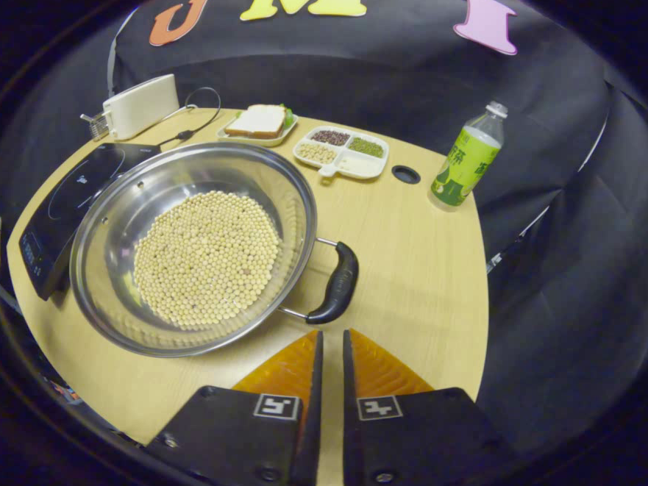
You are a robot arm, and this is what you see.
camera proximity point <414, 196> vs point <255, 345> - point <255, 345>
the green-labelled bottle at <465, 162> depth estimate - 25.8 centimetres
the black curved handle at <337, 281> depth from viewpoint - 17.1 centimetres
